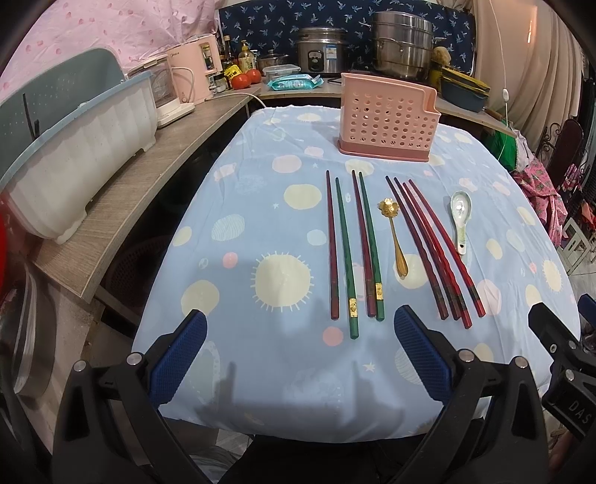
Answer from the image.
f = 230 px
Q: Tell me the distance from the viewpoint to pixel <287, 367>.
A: approx. 18.1 centimeters
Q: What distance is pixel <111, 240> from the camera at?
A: approx. 22.6 centimeters
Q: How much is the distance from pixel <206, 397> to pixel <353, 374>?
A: approx. 13.6 centimeters
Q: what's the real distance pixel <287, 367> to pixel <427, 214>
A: approx. 26.7 centimeters
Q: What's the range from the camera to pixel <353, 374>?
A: approx. 17.4 centimeters
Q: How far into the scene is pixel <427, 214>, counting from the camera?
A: approx. 28.8 centimeters
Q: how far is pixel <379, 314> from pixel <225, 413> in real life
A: approx. 17.3 centimeters
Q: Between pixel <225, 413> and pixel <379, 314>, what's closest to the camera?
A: pixel <225, 413>
